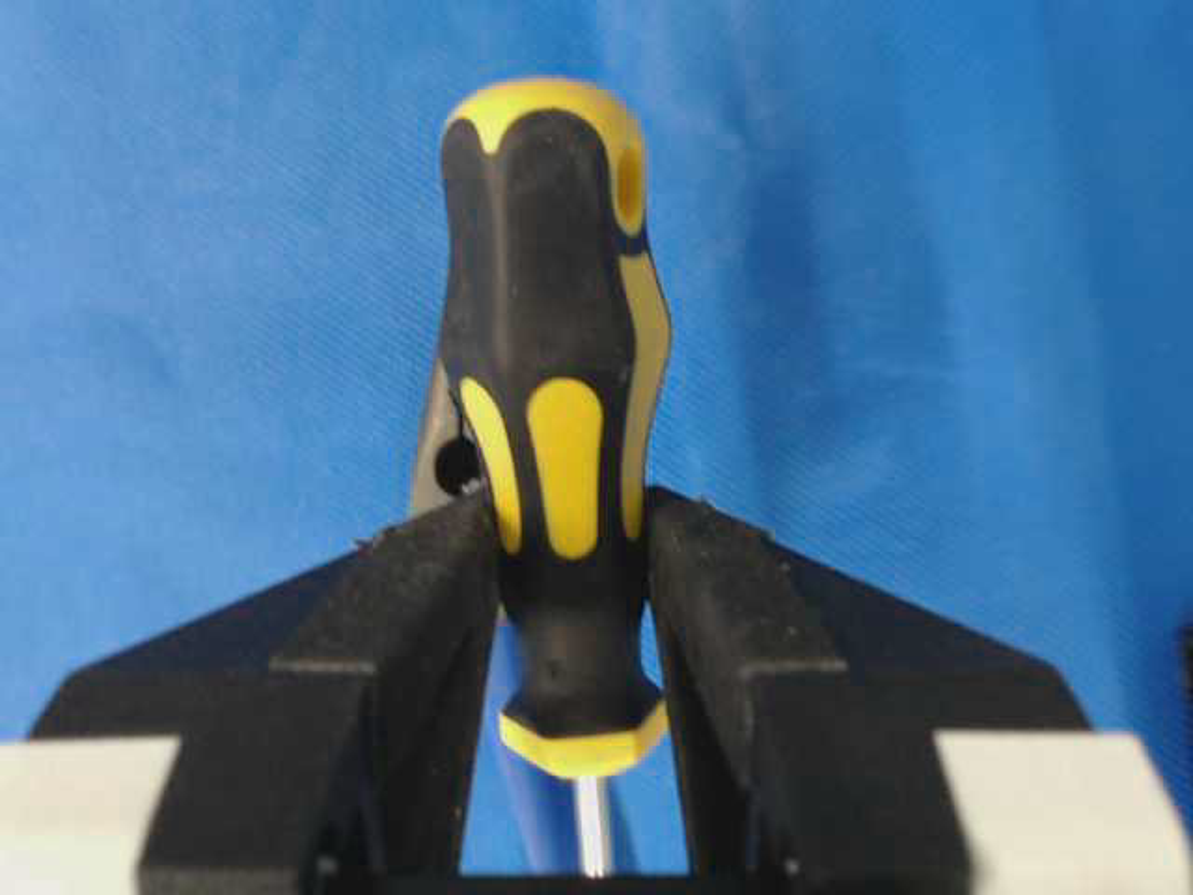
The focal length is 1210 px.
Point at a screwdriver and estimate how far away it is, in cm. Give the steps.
Location: (556, 325)
Edge pixels: (551, 772), (557, 78)
Span in pixels = √((557 - 551)² + (772 - 78)²) = 694 px
True span ≈ 7.5 cm
Depth = focal length × true span / span in pixels = 1210 × 7.5 / 694 = 13.1 cm
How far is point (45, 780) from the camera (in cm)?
7.8
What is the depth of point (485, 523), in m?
0.139
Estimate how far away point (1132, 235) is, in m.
0.195
